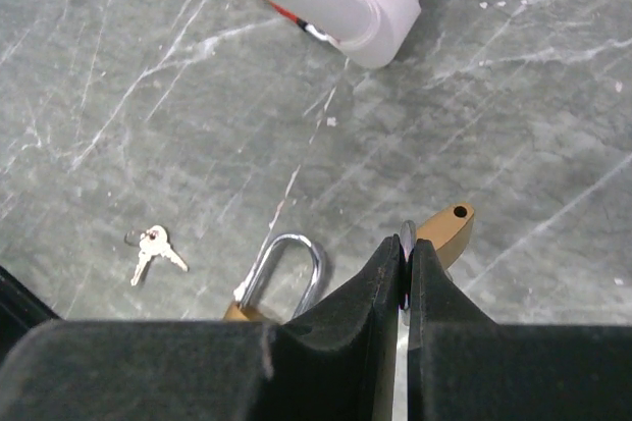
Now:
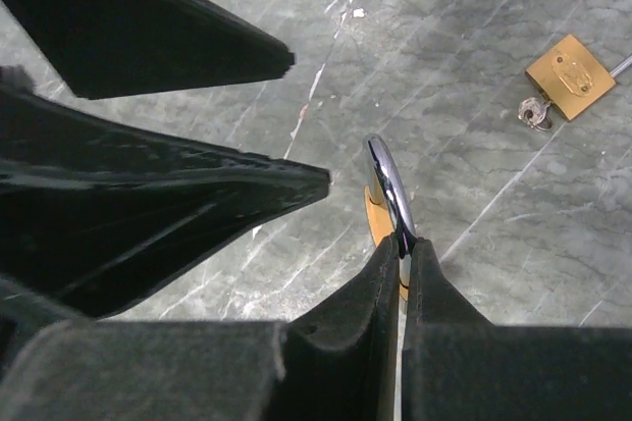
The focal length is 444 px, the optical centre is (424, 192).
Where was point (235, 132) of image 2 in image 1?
[225, 214]
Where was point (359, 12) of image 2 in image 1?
[332, 121]
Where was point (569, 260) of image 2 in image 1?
hidden
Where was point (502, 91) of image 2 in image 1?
hidden
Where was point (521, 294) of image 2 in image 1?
hidden
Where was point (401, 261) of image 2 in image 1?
on the gripper
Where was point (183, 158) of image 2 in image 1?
moved
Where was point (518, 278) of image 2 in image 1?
hidden
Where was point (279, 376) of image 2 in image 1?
on the gripper
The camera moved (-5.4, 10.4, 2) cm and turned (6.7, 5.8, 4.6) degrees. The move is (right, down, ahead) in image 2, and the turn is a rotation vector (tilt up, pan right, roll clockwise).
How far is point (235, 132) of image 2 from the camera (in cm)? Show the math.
Match in image 1: (225, 214)
Lens distortion: small
Corrected for the turn = (225, 214) rotated by (-6.7, -5.8, -4.6) degrees = (169, 288)
Parallax in y = 288 - 132 = 156 px
Pixels from centre = 288 - 192 = 96 px
Depth = (focal length × move down - pixels from centre × move ahead) / parallax = (444 × 10.4 - 96 × 2) / 156 = (4617.6 - 192) / 156 = 4425.6 / 156 = 28.4 cm
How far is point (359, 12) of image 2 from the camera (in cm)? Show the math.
Match in image 1: (332, 121)
Lens distortion: small
Corrected for the turn = (332, 121) rotated by (-6.7, -5.8, -4.6) degrees = (282, 182)
Parallax in y = 182 - 12 = 170 px
Pixels from centre = 182 - 192 = -10 px
Depth = (focal length × move down - pixels from centre × move ahead) / parallax = (444 × 10.4 - (-10) × 2) / 170 = (4617.6 - (-20)) / 170 = 4637.6 / 170 = 27.3 cm
